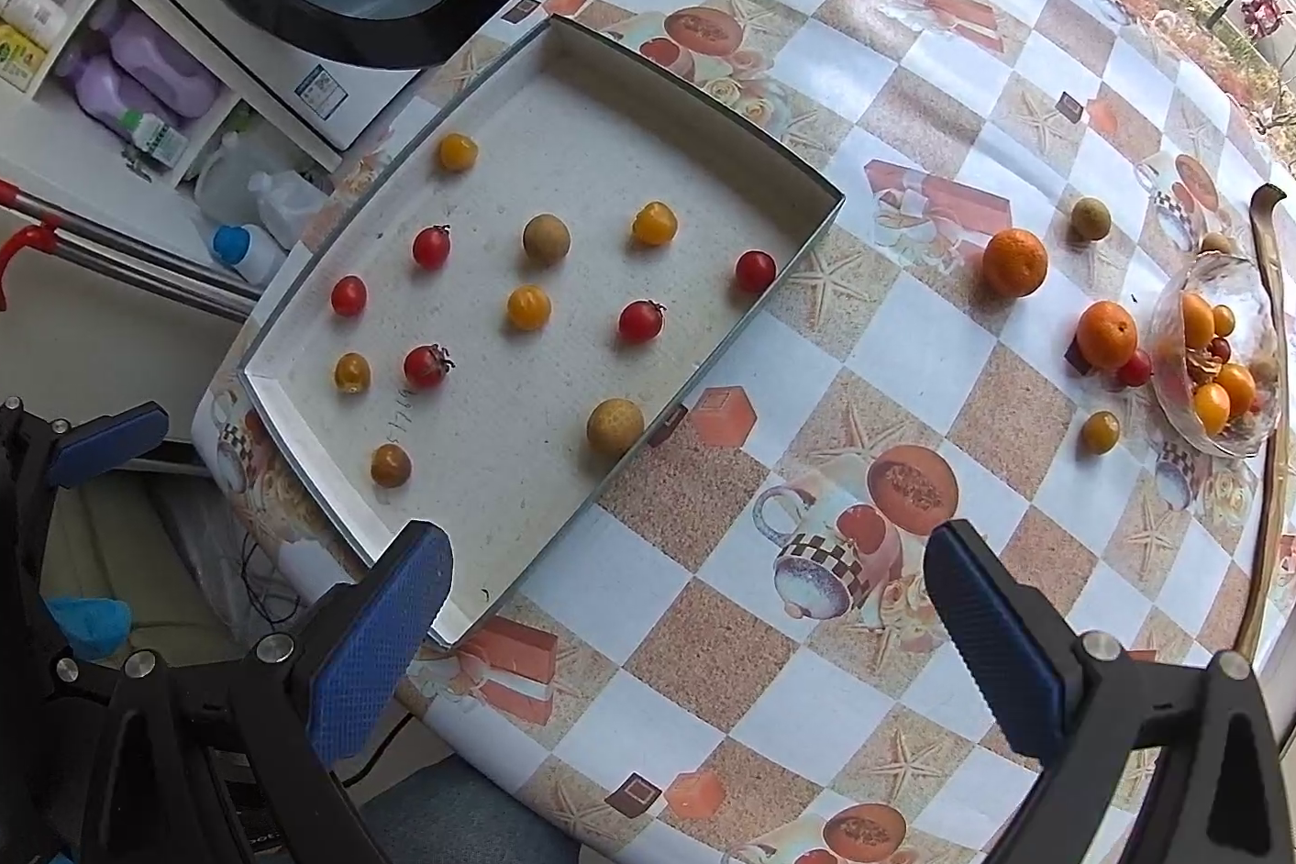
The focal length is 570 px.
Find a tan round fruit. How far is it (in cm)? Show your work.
Location: (615, 425)
Edges: (592, 447), (635, 405)
Span in pixels = sqrt((635 - 592)^2 + (447 - 405)^2) = 60 px
Actual span ≈ 2.8 cm
Distance from the camera = focal length * actual span / span in pixels = 570 * 2.8 / 60 = 26.6 cm
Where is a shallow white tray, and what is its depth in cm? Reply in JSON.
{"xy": [580, 130], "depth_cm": 30.0}
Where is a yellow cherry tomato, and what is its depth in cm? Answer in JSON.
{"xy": [656, 226], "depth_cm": 27.1}
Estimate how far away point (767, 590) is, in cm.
25.6
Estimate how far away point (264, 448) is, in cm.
27.7
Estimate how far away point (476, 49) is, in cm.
32.2
